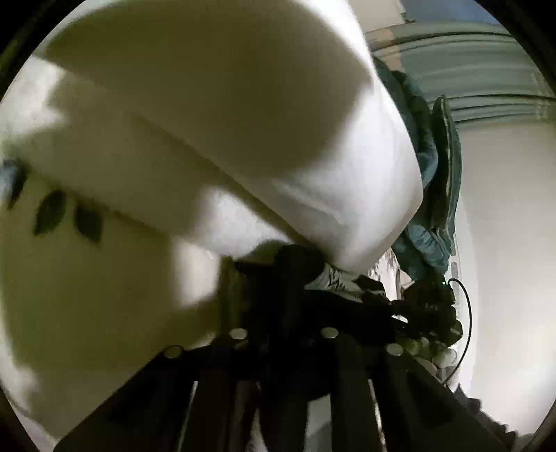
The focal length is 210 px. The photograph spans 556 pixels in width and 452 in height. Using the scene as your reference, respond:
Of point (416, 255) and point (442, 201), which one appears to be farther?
point (416, 255)

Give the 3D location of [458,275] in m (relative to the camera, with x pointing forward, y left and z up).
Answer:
(0.708, -0.839, -0.187)

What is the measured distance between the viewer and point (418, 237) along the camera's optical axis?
467 mm

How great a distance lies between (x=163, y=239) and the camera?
94 mm

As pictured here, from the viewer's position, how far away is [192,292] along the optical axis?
103 mm

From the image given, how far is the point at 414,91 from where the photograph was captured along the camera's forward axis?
1.445 ft

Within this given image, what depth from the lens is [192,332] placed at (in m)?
0.099

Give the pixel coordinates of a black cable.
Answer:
(470, 317)

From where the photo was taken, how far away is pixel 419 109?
1.259ft

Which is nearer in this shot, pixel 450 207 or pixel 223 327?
pixel 223 327

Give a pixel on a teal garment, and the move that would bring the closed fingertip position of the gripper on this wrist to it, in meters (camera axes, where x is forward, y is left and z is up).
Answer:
(427, 173), offset (0.184, -0.281, 0.151)

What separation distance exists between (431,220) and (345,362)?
459 millimetres

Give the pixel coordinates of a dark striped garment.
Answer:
(295, 278)

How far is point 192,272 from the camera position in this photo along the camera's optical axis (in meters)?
0.105

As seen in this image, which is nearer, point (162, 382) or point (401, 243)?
point (162, 382)

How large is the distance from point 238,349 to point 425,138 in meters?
0.478

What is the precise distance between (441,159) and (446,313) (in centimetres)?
34.5

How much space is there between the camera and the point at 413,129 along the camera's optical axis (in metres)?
0.338

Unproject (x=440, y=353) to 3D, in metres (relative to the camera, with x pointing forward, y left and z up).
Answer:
(0.151, -0.175, -0.127)
